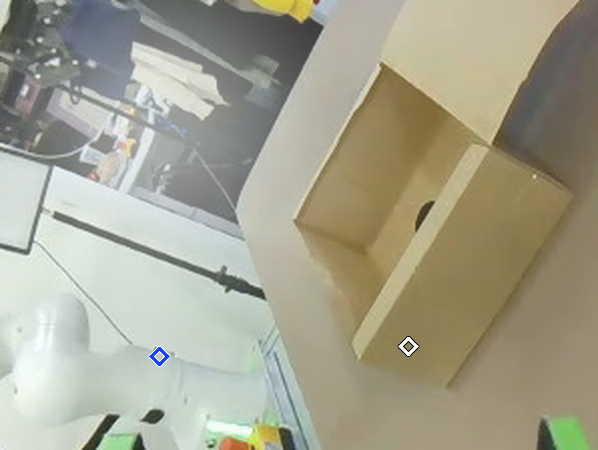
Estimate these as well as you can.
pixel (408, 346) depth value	0.517 m
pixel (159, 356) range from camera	1.107 m
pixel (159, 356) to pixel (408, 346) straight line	0.670 m
